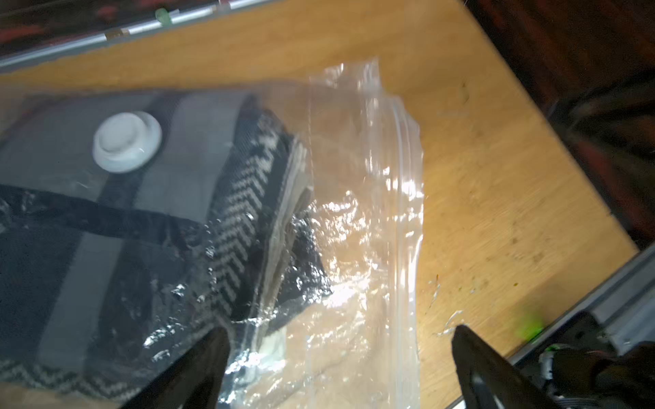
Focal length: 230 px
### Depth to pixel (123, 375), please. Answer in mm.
About 158 mm.

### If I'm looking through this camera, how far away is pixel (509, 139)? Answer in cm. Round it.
I'd estimate 43 cm.

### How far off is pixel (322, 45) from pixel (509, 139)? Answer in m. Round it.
0.38 m or so.

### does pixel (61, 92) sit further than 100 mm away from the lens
yes

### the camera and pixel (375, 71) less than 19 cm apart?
no

